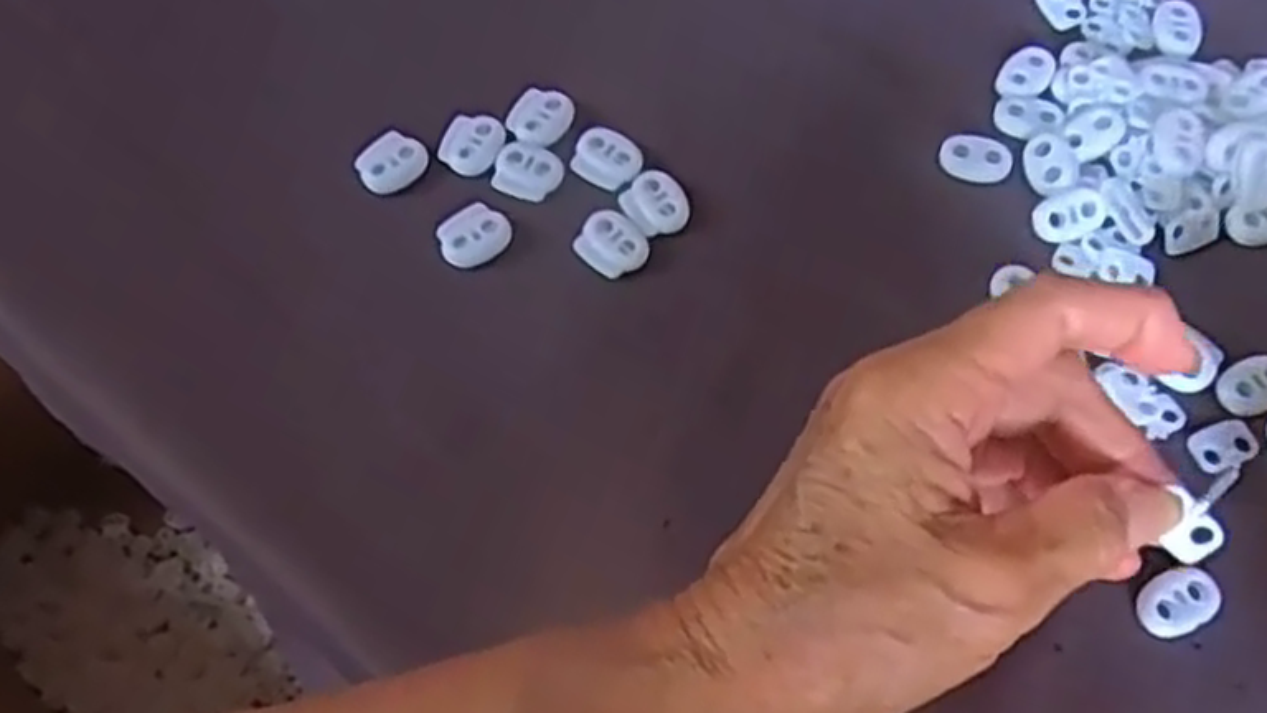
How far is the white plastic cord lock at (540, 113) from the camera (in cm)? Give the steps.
Edge pixels: (506, 117), (574, 117)
True size ~ 2.2 cm
Size in the image = 574 - 506 = 68 px
Focal length ~ 1100 px
Depth = focal length * true size / size in the image = 1100 * 2.2 / 68 = 35.6 cm
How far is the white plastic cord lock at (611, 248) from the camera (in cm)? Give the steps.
Edge pixels: (585, 221), (641, 268)
True size ~ 2.3 cm
Size in the image = sqrt((641 - 585)**2 + (268 - 221)**2) = 73 px
Depth = focal length * true size / size in the image = 1100 * 2.3 / 73 = 34.7 cm
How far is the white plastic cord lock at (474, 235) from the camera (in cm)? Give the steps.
Edge pixels: (442, 257), (507, 217)
True size ~ 2.4 cm
Size in the image = sqrt((507 - 442)**2 + (257 - 217)**2) = 76 px
Depth = focal length * true size / size in the image = 1100 * 2.4 / 76 = 34.7 cm
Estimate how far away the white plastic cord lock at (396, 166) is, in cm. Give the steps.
Edge pixels: (363, 186), (419, 141)
True size ~ 2.3 cm
Size in the image = sqrt((419 - 363)**2 + (186 - 141)**2) = 72 px
Depth = focal length * true size / size in the image = 1100 * 2.3 / 72 = 35.1 cm
